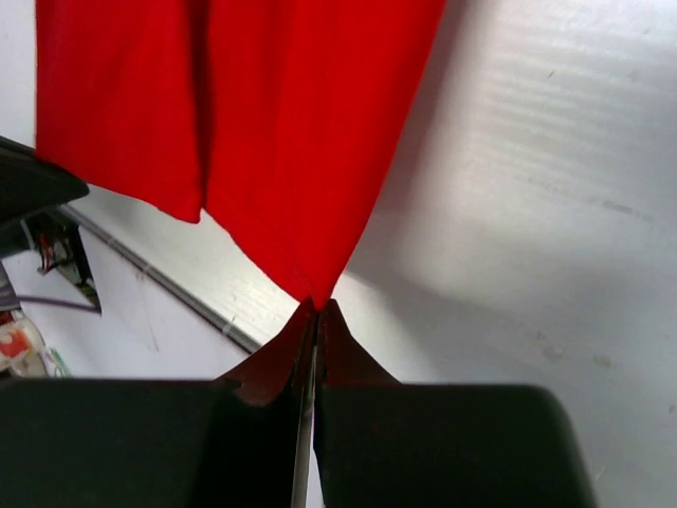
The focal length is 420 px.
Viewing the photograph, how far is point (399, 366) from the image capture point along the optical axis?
0.193 m

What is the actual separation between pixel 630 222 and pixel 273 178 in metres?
0.127

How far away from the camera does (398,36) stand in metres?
0.117

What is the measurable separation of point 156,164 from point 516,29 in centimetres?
17.3

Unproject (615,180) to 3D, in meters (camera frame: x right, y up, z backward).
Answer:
(0.075, 0.022, -0.111)

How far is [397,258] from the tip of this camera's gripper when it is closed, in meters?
0.039

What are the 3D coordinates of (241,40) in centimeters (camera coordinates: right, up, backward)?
(-3.7, 8.5, -15.8)

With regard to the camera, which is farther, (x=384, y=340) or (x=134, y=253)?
(x=134, y=253)

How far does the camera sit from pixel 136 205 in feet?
0.963

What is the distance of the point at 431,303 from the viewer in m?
0.166

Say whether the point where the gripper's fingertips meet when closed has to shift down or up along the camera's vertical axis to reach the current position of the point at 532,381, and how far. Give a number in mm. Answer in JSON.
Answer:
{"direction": "down", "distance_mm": 28}

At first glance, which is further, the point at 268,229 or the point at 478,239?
the point at 268,229

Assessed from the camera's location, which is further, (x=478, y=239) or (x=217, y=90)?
(x=217, y=90)

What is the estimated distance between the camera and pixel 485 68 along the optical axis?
0.120 meters

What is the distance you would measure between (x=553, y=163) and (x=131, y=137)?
0.194 metres

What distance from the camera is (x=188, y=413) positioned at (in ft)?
0.104

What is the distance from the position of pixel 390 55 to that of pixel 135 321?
0.351 m

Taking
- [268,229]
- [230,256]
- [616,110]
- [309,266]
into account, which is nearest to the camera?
[616,110]

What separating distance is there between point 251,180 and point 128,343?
0.325 m

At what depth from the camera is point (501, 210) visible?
0.133 meters

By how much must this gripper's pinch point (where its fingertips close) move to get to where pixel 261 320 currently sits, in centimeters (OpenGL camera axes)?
(-4.0, -2.0, -10.1)

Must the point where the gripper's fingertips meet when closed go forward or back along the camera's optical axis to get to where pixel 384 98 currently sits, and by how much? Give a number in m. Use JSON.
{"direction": "back", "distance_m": 0.023}

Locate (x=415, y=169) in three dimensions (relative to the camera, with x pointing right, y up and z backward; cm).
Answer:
(2.7, 3.2, -14.7)

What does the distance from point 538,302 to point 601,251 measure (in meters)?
0.026

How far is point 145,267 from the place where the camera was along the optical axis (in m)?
0.326

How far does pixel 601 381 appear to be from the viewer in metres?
0.136

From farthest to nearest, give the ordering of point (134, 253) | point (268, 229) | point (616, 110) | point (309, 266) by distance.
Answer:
point (134, 253) > point (268, 229) > point (309, 266) > point (616, 110)
